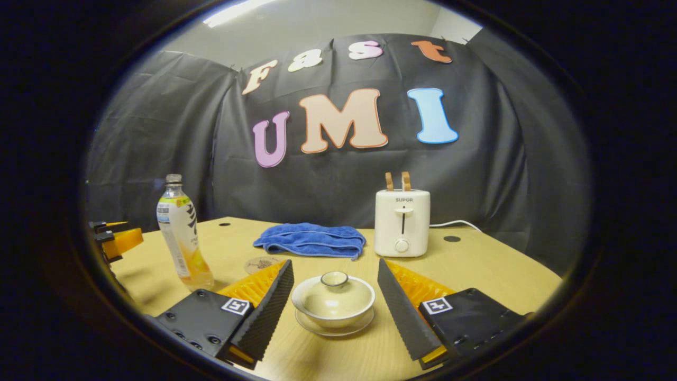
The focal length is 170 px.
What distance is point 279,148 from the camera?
0.788m

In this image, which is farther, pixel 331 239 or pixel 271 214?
pixel 271 214

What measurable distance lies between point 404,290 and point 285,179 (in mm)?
787

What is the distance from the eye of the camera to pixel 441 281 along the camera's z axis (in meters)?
0.247

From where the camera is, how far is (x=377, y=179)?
691 mm

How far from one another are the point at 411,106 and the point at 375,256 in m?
0.699

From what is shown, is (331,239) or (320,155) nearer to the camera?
(331,239)

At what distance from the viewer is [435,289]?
80 millimetres

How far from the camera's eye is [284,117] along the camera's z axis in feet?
2.538

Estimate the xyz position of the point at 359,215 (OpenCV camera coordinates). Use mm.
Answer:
(88, 106, 727)

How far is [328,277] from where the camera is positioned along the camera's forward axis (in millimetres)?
172

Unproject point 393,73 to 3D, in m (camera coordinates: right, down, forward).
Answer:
(0.269, -0.684, 0.618)

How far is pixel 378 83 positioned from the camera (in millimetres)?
646

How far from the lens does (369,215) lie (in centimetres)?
71.6

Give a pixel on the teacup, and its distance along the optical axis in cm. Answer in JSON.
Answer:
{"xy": [333, 302], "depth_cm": 14.6}

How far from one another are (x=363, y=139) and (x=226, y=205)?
0.921m

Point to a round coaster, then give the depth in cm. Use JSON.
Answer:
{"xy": [262, 263], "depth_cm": 33.7}

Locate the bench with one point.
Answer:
(492, 270)

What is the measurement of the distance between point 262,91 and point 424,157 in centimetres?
104.4

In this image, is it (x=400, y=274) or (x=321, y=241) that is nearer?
(x=400, y=274)
